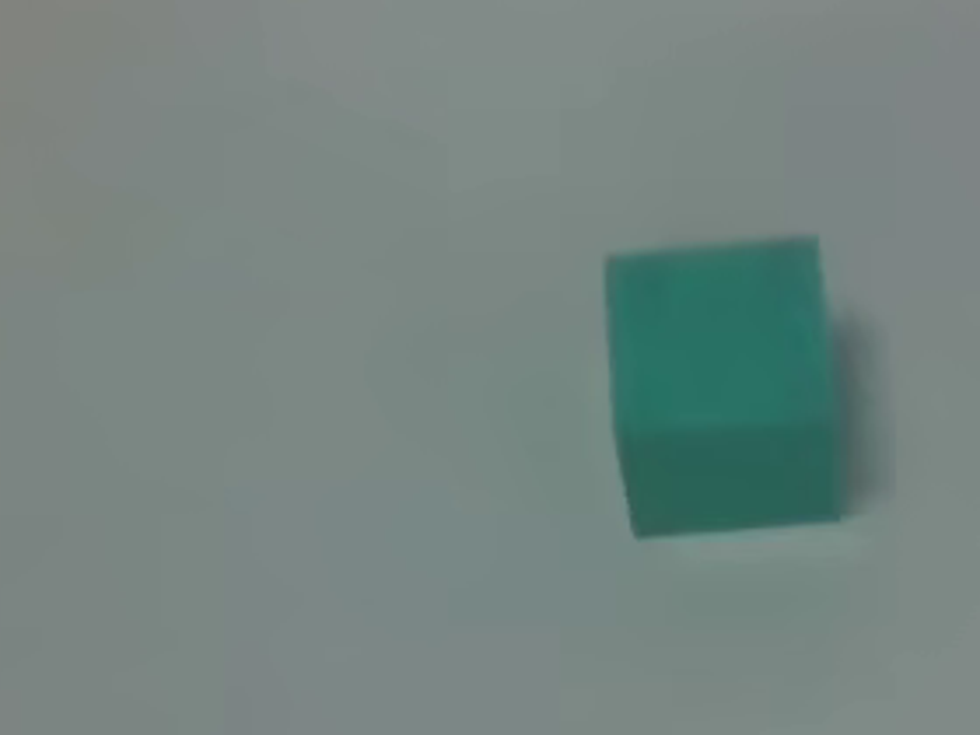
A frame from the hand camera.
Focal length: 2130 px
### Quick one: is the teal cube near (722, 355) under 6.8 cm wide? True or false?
True

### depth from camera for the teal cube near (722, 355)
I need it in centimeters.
38

